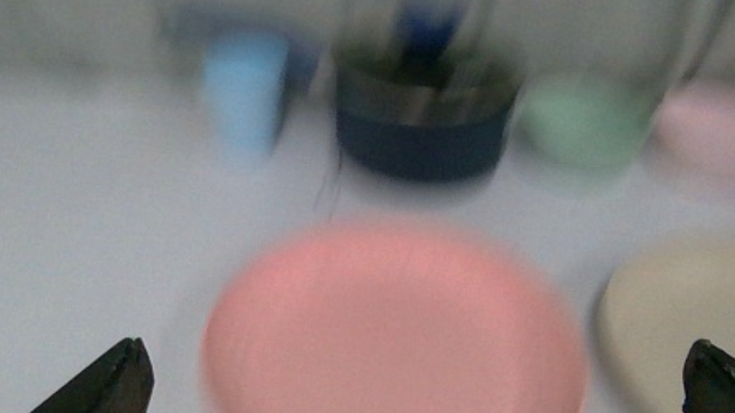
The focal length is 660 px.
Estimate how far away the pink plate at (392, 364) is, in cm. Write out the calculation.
True span: about 21.3 cm
Edges: (204, 370), (586, 370)
Span in pixels = 586 - 204 = 382 px
Depth = focal length * true span / span in pixels = 660 * 21.3 / 382 = 36.8 cm
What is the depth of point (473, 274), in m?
0.463
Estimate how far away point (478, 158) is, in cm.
56.5
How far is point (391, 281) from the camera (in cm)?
45.6
